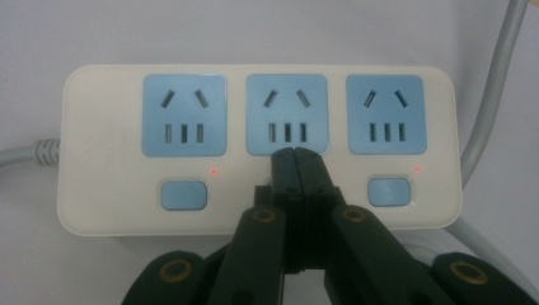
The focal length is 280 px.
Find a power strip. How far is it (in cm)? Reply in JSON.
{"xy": [174, 130], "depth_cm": 11.1}
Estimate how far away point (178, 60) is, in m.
0.145
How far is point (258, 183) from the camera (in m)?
0.111
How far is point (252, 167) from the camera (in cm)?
11.2
